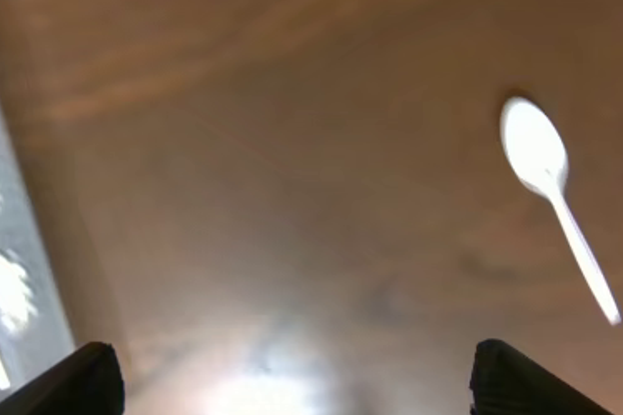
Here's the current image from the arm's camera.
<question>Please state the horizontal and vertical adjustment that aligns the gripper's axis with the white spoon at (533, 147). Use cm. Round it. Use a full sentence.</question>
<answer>The in-plane displacement from the gripper axis to the white spoon at (533, 147) amounts to 17 cm to the right and 6 cm down.</answer>
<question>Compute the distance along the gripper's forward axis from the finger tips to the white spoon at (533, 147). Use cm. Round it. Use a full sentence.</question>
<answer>The axial distance from the jaws to the white spoon at (533, 147) is 28 cm.</answer>
